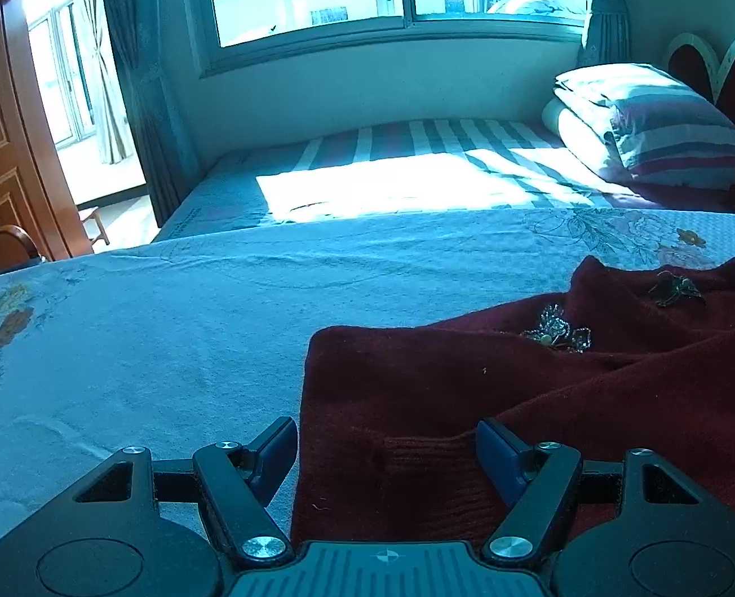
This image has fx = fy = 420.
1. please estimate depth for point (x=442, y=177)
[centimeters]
Point (x=442, y=177) appears at a camera distance of 111.4 centimetres.
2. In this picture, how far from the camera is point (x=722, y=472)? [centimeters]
Point (x=722, y=472) is at a depth of 11.7 centimetres.
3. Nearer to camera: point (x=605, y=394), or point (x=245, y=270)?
In the depth comparison of point (x=605, y=394) and point (x=245, y=270), the closer one is point (x=605, y=394).
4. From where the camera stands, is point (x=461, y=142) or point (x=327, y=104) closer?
Of point (x=327, y=104) and point (x=461, y=142), the one nearer the lens is point (x=461, y=142).
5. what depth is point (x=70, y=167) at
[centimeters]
The camera is separated from point (x=70, y=167) by 280.5 centimetres.
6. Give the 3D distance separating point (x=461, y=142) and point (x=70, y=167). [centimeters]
Point (x=461, y=142) and point (x=70, y=167) are 323.1 centimetres apart.
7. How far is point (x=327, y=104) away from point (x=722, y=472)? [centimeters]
The actual distance between point (x=327, y=104) and point (x=722, y=472) is close to 175.3 centimetres.
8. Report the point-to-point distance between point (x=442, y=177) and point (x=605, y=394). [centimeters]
Taking depth into account, point (x=442, y=177) and point (x=605, y=394) are 103.7 centimetres apart.
